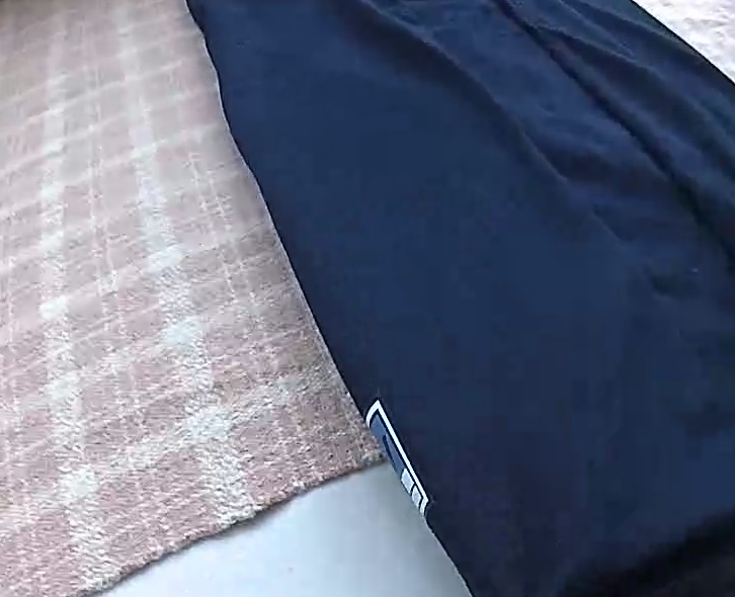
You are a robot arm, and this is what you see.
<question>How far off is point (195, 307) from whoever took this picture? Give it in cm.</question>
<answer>19.2</answer>
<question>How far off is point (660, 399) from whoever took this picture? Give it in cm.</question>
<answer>15.8</answer>
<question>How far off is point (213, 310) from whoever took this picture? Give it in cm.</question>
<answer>19.1</answer>
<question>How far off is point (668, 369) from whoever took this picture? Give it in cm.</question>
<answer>16.6</answer>
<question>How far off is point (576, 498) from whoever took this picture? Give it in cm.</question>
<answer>13.5</answer>
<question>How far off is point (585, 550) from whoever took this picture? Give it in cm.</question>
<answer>12.4</answer>
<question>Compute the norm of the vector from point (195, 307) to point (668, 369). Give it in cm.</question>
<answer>14.6</answer>
